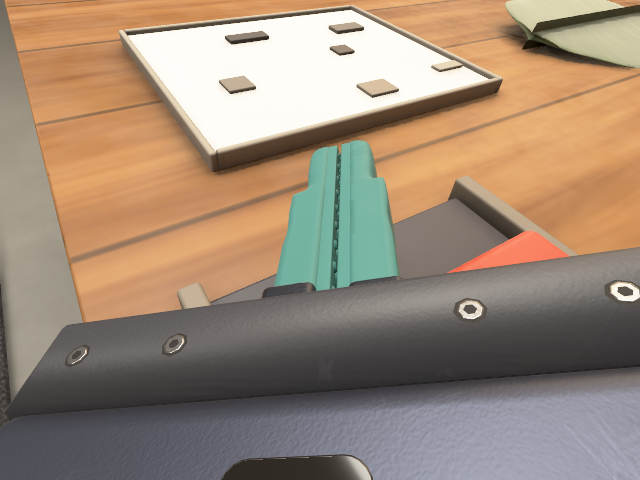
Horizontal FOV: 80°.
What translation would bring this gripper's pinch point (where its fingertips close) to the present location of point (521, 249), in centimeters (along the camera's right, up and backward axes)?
(6.2, -3.2, 1.4)

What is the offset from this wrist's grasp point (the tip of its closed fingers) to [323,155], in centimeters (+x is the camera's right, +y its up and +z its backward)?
(-0.8, 0.2, 1.2)

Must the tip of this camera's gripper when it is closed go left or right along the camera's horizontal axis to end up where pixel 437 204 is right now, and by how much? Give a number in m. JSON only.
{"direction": "right", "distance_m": 0.061}

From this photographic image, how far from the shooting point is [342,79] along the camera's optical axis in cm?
32.2

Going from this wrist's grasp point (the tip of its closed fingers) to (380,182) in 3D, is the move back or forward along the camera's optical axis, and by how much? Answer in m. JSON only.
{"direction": "back", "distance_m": 0.035}

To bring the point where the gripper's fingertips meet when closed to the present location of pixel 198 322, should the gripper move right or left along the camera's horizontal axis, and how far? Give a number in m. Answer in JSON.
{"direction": "left", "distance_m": 0.032}

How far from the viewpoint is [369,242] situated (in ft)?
0.312

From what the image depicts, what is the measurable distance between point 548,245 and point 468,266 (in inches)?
1.36

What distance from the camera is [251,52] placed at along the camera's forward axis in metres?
0.349

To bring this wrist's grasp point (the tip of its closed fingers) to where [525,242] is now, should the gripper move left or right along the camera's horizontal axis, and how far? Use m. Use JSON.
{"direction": "right", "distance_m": 0.064}

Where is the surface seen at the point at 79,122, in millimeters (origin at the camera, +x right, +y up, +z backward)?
(-167, 82, -266)

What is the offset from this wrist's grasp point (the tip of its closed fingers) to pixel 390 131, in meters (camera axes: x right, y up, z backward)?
(0.043, 0.053, -0.137)

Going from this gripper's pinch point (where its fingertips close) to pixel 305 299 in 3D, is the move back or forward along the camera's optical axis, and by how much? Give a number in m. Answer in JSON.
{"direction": "back", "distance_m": 0.081}

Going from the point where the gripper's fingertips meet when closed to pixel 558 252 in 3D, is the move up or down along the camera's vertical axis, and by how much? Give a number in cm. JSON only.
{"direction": "down", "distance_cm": 3.3}

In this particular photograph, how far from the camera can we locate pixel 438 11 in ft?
1.710

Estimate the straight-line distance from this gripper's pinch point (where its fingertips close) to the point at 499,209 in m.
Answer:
0.101

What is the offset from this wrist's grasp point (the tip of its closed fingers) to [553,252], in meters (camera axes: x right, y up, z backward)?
(0.073, -0.033, 0.014)

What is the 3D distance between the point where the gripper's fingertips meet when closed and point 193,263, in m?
0.089
